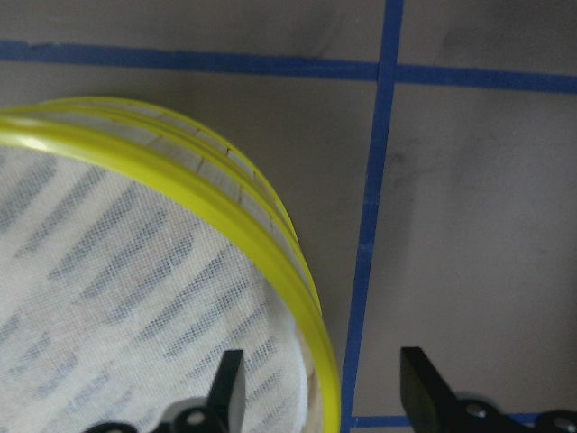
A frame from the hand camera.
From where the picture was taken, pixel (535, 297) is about 28 centimetres away.
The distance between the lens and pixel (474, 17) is 23 centimetres.
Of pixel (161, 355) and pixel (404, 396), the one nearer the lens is pixel (404, 396).
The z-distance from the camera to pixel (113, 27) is 21 centimetres.
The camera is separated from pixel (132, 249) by 16 centimetres.
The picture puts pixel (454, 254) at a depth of 27 centimetres.
